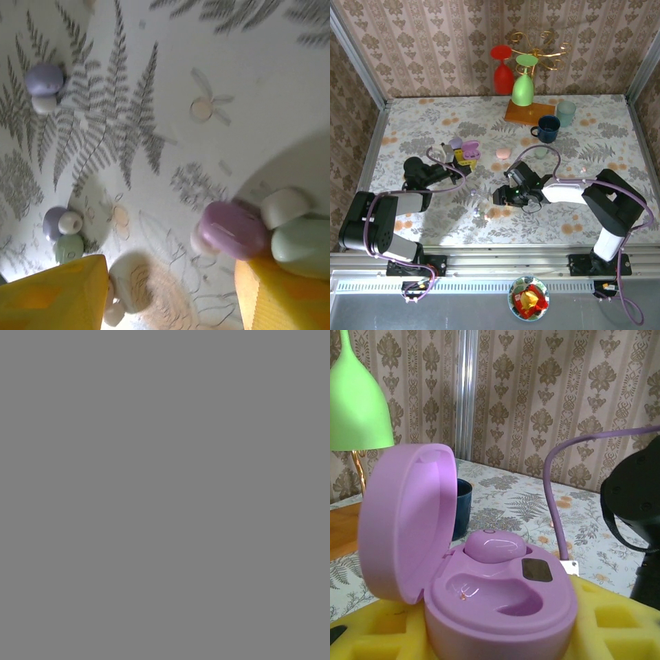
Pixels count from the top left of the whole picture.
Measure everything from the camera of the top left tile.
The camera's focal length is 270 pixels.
how far ahead along the gripper direction is the whitish bud seen at (114,315)
(in mm)
23 mm
Does reaching the lilac bud seen at (232,230) mean moving the hand left or right?
(1) right
(2) left
1
does the gripper need to shift right to line up with the pale green bud seen at (318,248)
(1) Yes
(2) No
1
Is the fingertip distance to the white bud seen at (287,205) shorter than 90 mm?
(1) No
(2) Yes
2
